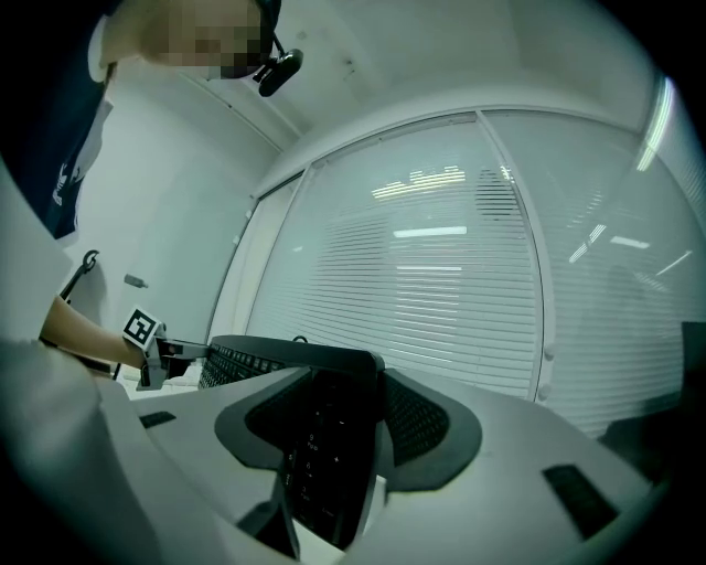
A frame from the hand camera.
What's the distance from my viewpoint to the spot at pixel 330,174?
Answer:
100.6cm, roughly.
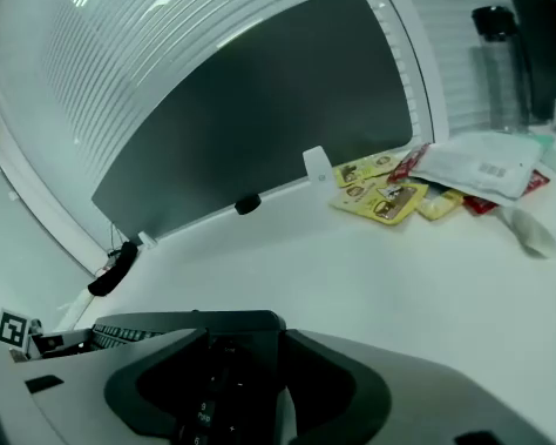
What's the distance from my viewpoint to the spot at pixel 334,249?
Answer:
18.0cm, roughly.
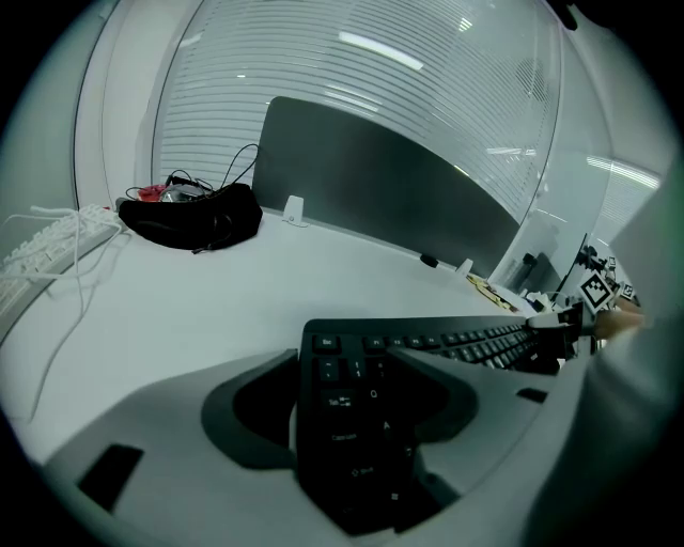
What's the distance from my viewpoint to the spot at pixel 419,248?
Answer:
40.2cm, roughly.
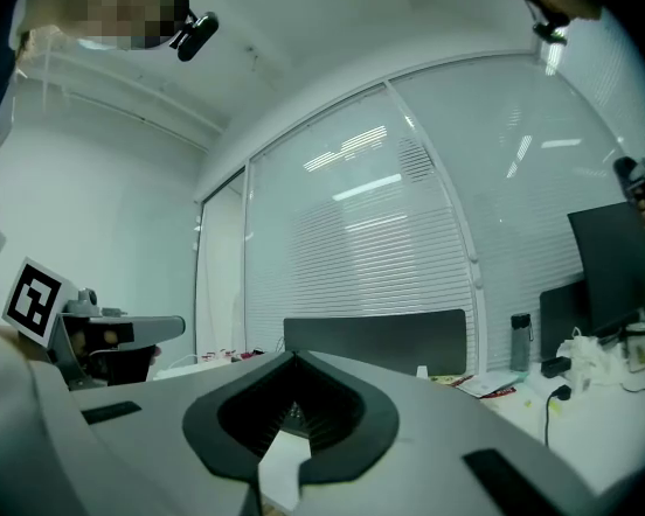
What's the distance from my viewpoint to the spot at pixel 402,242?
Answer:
70.8cm, roughly.
